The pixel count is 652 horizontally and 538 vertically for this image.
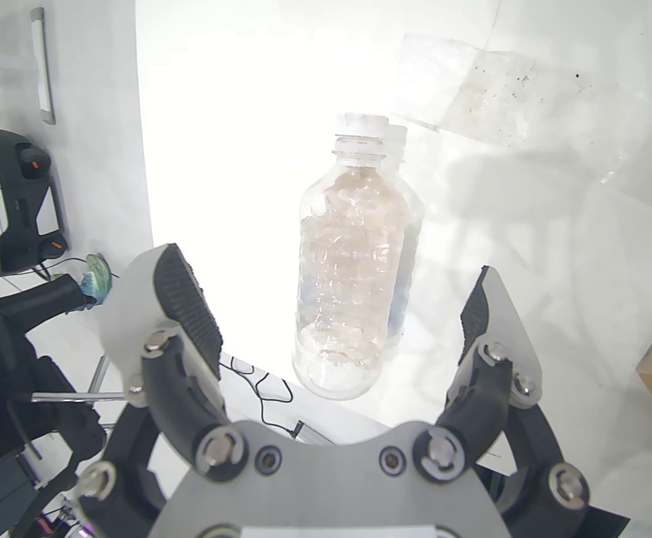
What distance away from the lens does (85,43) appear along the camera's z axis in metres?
1.041

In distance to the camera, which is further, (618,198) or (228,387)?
(228,387)

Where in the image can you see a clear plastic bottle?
[350,258]

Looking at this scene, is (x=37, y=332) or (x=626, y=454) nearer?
(x=626, y=454)

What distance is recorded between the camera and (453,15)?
0.146 meters

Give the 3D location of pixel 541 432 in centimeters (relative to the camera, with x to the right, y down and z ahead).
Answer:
(5.7, 4.4, 7.4)

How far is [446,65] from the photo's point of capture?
0.512 feet

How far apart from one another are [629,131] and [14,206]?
6.612 ft

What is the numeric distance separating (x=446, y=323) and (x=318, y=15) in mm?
225

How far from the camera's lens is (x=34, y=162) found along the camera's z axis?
1.352 metres

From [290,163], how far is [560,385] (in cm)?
24.9

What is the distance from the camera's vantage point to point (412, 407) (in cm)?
25.2

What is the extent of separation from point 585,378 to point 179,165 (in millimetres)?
361

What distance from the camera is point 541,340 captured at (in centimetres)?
18.8

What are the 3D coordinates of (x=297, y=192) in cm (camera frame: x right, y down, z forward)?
(-2.2, -5.9, 22.5)

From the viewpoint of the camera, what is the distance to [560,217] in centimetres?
15.9

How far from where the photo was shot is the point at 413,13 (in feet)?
0.503

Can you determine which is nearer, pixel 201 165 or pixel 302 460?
pixel 302 460
